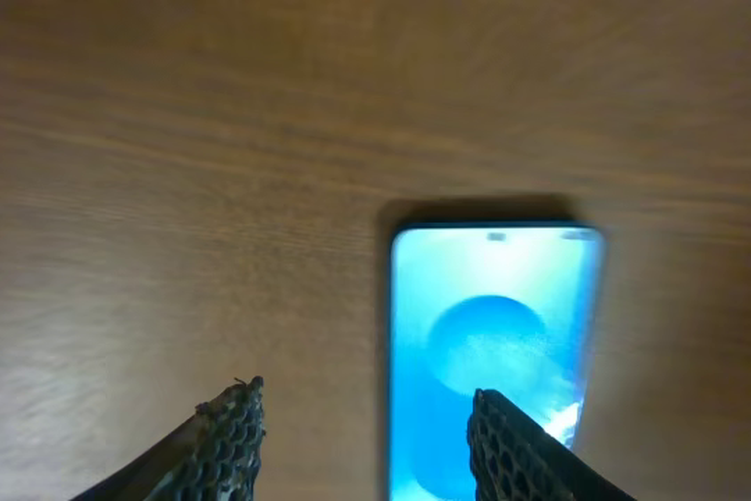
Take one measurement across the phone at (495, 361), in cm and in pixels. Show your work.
Real size ≈ 7.7 cm
Endpoints: (390, 360), (583, 363)
Apparent size = √((583 − 390)² + (363 − 360)²) = 193 px
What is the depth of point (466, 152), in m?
0.15
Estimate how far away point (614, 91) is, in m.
0.15
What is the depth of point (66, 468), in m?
0.19
